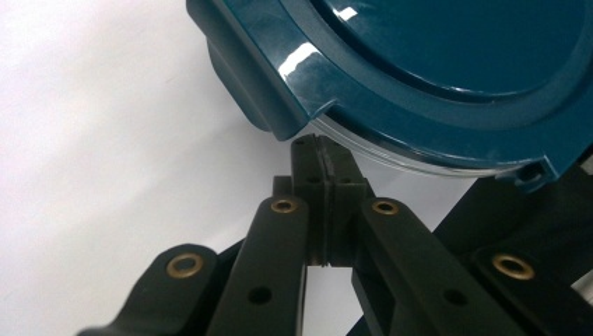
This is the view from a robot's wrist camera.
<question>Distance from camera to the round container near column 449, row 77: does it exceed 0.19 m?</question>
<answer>No.</answer>
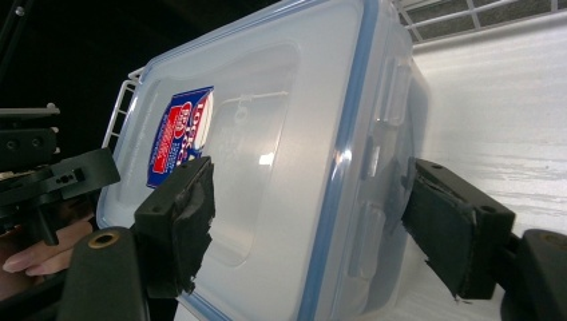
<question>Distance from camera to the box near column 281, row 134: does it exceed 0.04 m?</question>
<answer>Yes.</answer>
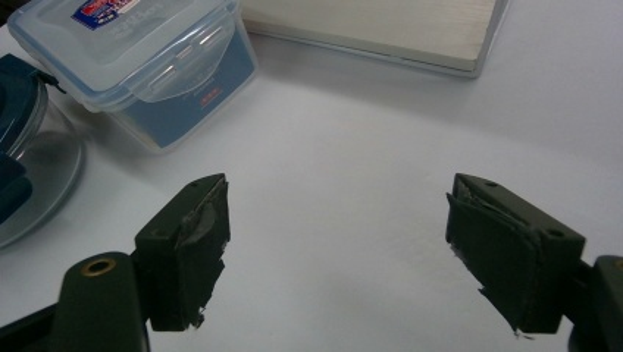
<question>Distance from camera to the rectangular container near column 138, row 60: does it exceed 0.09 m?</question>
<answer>Yes.</answer>
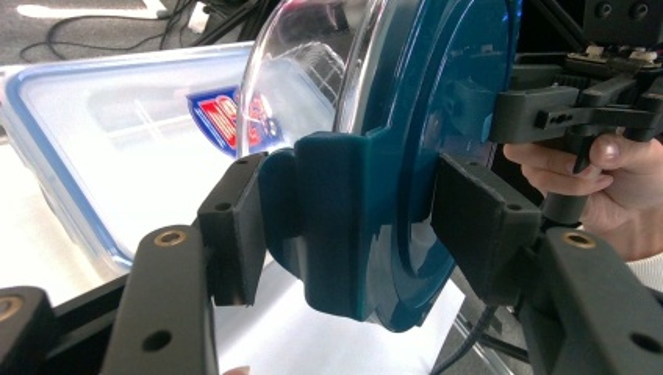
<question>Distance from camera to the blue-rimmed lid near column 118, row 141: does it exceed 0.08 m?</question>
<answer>Yes.</answer>
